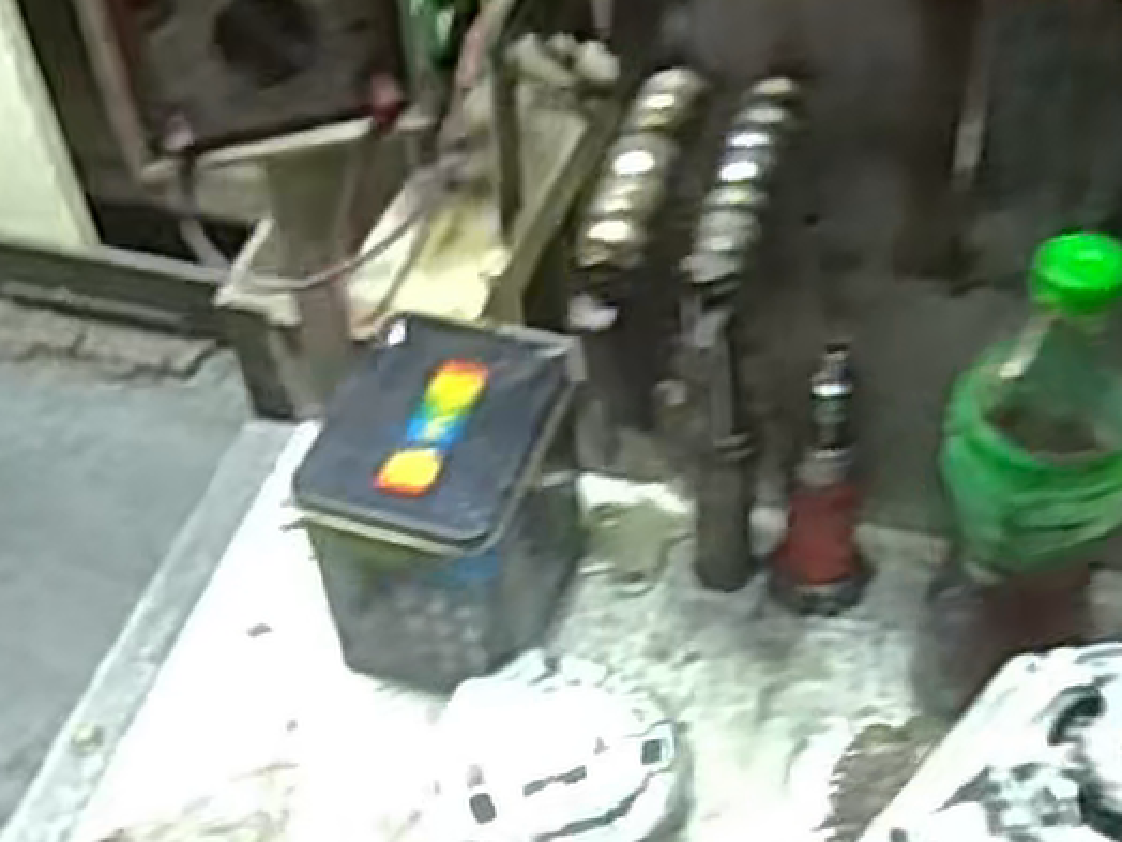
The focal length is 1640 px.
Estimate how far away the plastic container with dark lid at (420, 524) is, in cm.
77.9
